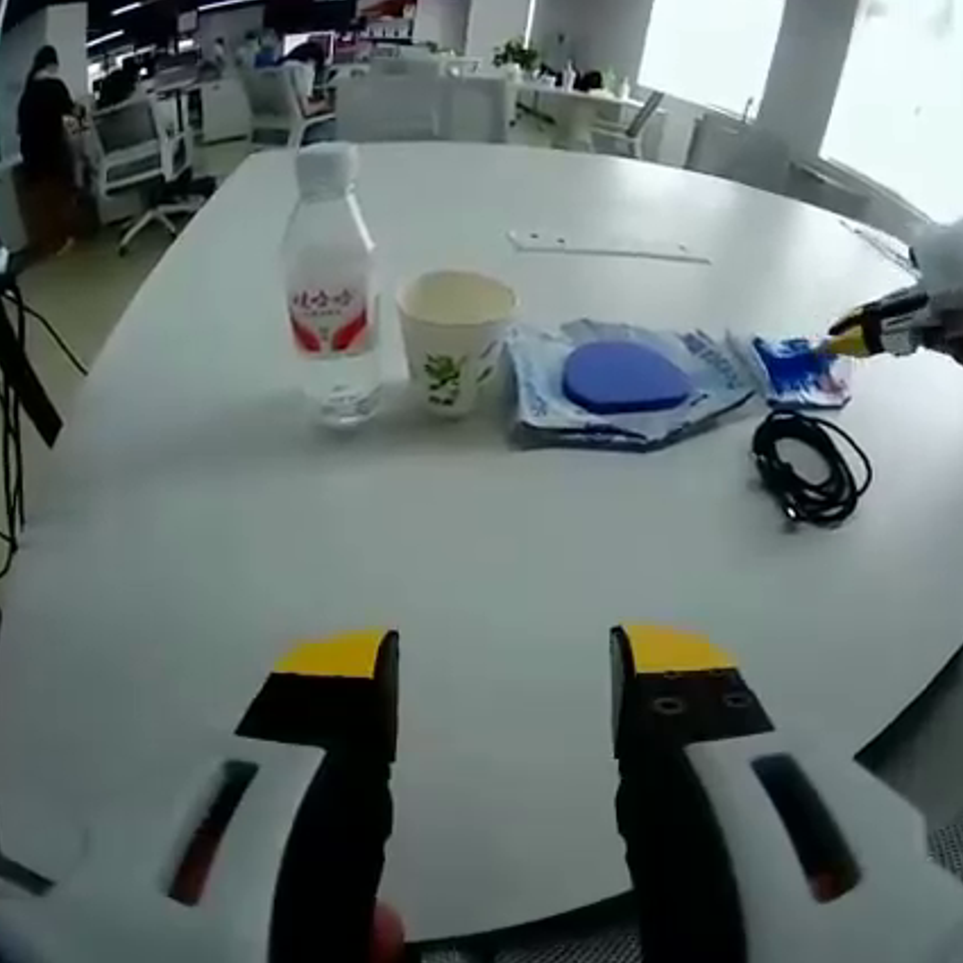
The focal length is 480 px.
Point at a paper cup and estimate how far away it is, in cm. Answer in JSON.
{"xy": [454, 311], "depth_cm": 31.6}
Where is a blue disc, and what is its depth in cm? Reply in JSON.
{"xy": [610, 379], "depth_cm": 35.8}
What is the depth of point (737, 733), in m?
0.06
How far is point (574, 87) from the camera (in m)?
2.97
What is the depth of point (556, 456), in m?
0.31
